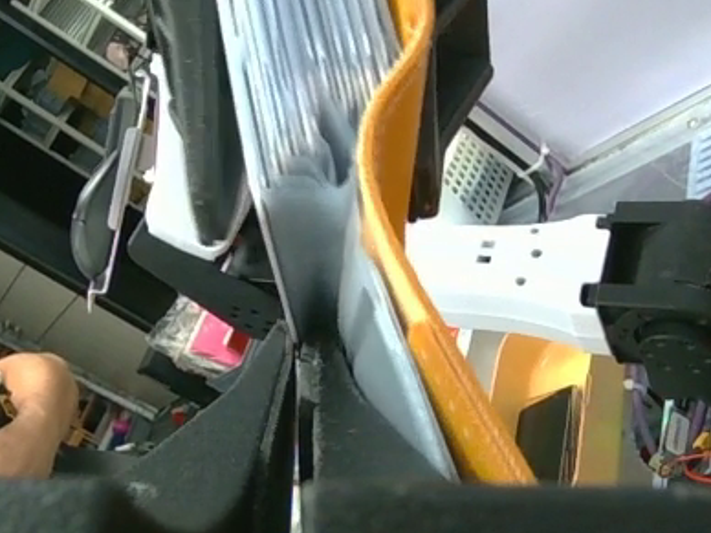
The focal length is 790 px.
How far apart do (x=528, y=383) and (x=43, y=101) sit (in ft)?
14.305

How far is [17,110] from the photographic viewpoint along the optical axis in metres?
4.388

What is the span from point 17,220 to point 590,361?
3933mm

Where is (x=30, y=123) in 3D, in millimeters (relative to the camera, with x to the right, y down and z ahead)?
(-1848, -811, 4399)

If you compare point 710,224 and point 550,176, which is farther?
point 550,176

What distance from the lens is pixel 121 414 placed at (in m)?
4.679

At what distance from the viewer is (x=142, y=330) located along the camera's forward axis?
4.231 m

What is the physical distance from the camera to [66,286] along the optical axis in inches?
161.29

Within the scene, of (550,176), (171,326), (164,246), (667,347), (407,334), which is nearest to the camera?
(407,334)

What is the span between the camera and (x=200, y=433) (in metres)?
0.092

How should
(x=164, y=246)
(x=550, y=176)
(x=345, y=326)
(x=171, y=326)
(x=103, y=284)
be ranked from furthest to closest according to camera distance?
(x=171, y=326)
(x=550, y=176)
(x=103, y=284)
(x=164, y=246)
(x=345, y=326)

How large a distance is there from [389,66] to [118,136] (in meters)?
0.591

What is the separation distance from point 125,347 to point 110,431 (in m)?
0.636

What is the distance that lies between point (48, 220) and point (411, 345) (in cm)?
438.7

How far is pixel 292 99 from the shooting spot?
0.117 meters

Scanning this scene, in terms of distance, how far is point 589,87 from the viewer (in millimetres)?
726

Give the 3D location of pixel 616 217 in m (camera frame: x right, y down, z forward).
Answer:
(0.137, -0.026, 0.418)

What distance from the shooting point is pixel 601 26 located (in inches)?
26.31

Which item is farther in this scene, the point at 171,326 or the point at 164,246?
the point at 171,326

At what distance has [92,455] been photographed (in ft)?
3.517

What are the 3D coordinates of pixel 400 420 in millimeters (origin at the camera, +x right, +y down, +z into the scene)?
(6, 19, 101)

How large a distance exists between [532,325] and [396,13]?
33.7 cm

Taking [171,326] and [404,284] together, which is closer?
[404,284]
